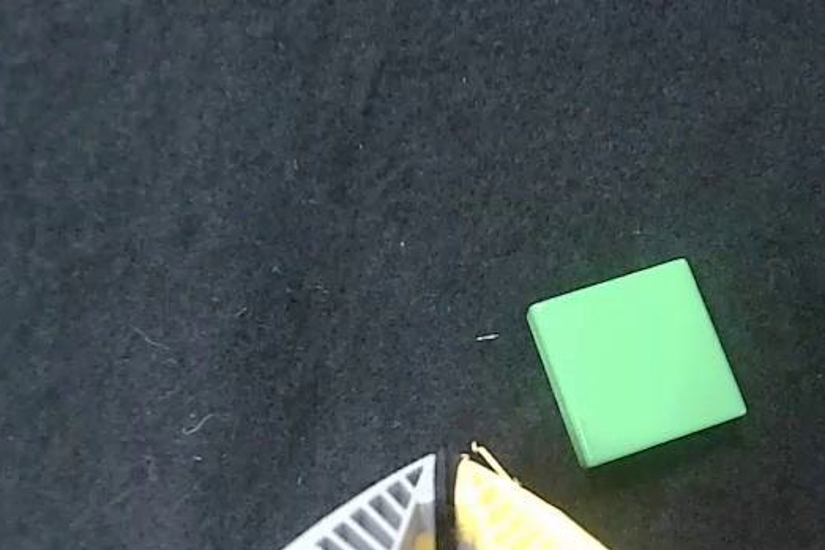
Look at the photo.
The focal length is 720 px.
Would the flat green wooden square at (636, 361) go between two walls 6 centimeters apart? Yep
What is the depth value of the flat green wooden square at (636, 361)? About 14.5 centimeters
